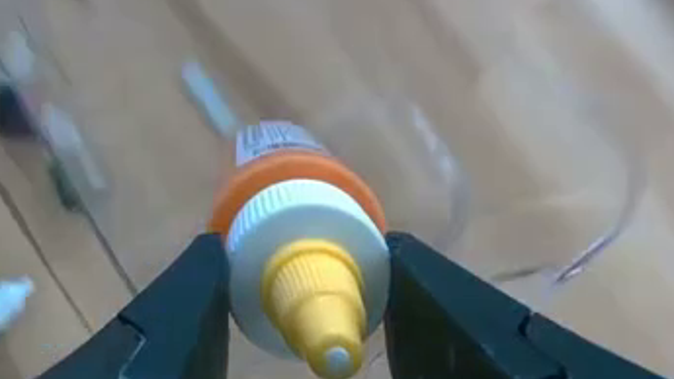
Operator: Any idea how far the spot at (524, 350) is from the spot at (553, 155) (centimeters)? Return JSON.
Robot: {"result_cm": 27.6}
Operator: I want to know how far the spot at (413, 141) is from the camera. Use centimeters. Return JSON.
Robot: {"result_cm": 31.6}
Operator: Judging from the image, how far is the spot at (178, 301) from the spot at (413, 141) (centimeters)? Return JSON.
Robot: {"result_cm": 24.8}
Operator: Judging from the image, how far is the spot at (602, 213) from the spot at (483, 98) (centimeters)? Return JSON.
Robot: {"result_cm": 8.1}
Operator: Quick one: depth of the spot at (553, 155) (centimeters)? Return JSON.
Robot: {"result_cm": 33.0}
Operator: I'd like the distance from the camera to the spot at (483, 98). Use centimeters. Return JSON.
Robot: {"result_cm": 32.7}
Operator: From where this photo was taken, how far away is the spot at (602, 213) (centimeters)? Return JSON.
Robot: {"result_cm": 33.0}
